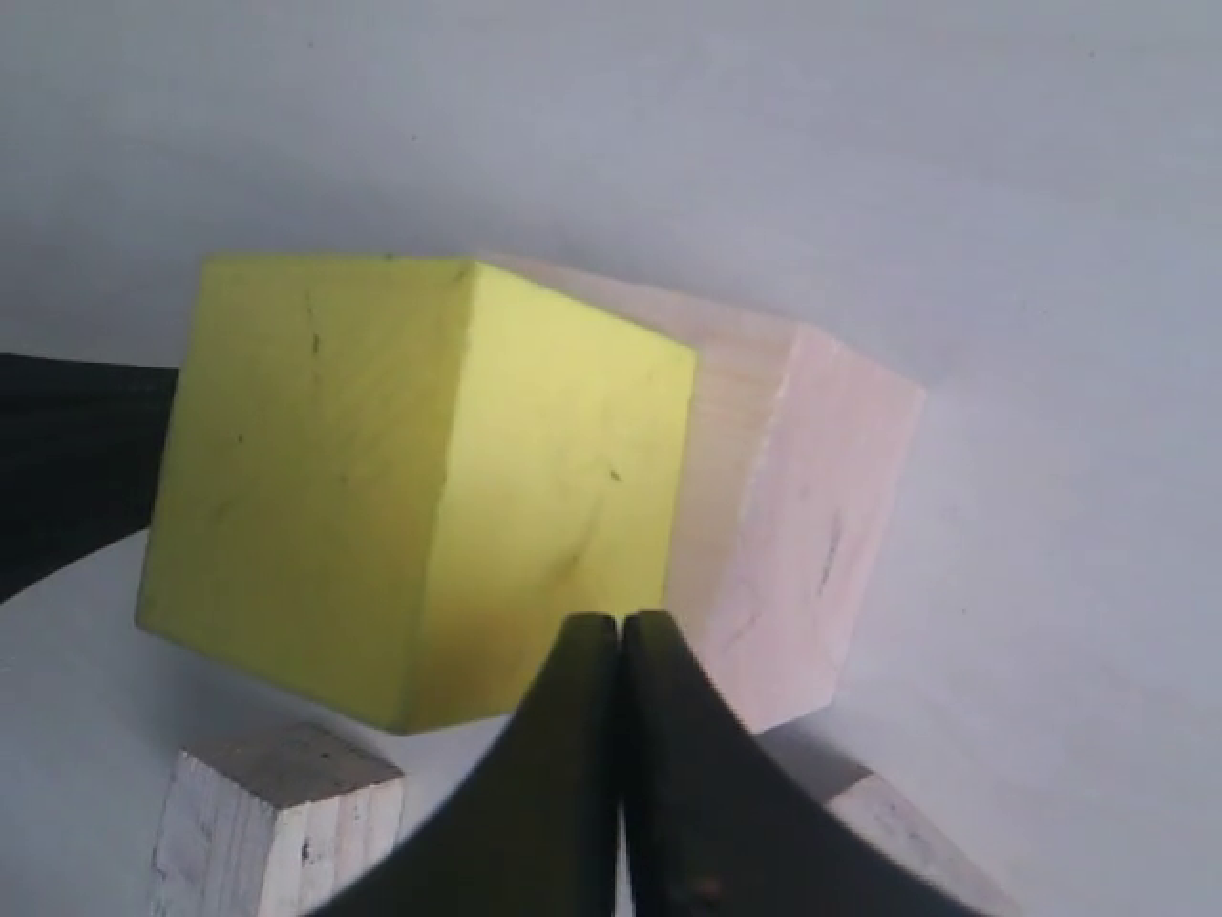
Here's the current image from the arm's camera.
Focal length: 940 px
**Tell me if the yellow cube @ (426, 453) would slide into a 6.1 cm opening without touching the sides.
Options: Yes | No**
No

**For this image, determine the depth of the yellow cube @ (426, 453).
Options: 12 cm | 6 cm | 3 cm | 1 cm**
12 cm

**What is the depth value of the small wooden cube @ (281, 816)?
Options: 26 cm | 7 cm | 13 cm | 4 cm**
26 cm

**Tell me how far it is between the small wooden cube @ (281, 816) and the yellow cube @ (426, 453).
Options: 5 cm | 10 cm | 35 cm | 18 cm**
18 cm

